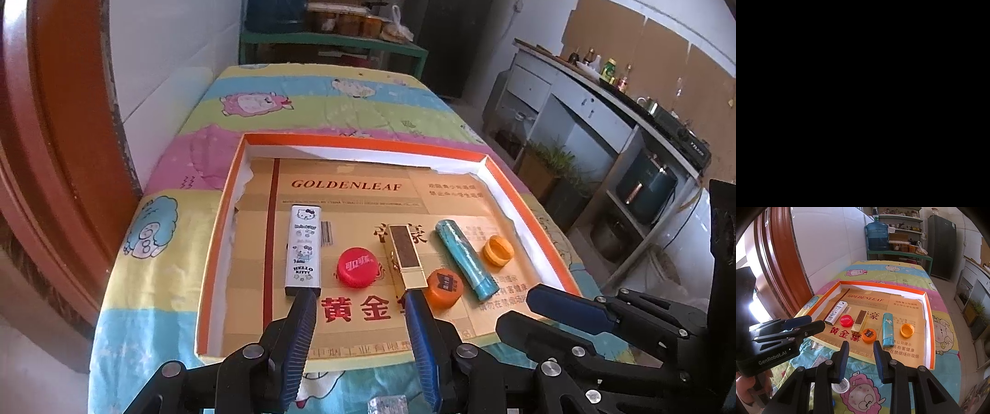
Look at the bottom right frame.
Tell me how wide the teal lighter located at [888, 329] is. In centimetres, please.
2.3 cm
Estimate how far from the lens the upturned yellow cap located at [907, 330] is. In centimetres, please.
19.1 cm
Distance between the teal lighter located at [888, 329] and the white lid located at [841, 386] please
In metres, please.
0.140 m
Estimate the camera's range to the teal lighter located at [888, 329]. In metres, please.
0.191 m
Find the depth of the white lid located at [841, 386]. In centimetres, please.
13.7 cm
